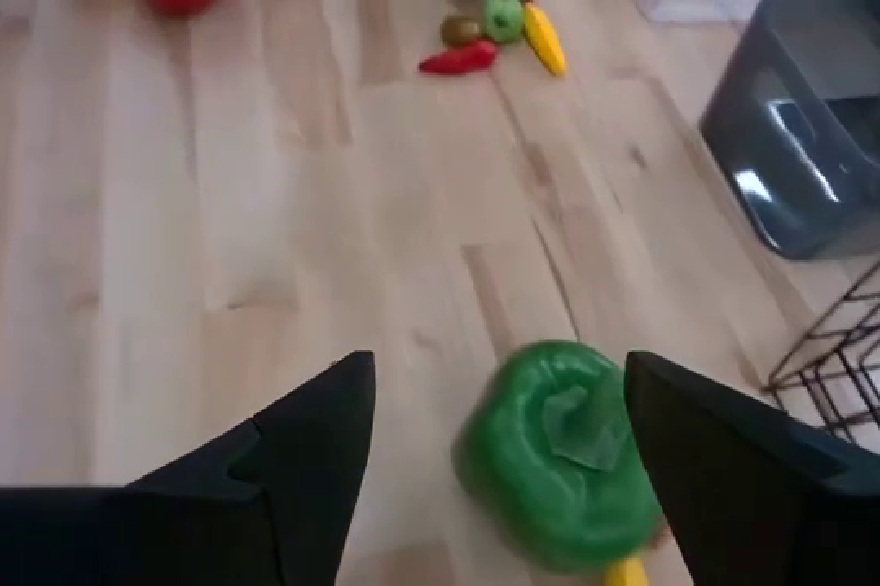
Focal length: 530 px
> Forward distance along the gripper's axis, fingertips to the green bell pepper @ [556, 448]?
roughly 4.5 centimeters
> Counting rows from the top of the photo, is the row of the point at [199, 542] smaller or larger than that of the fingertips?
larger
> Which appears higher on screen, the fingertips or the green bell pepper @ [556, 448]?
the fingertips
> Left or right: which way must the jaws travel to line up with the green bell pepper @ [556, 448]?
right
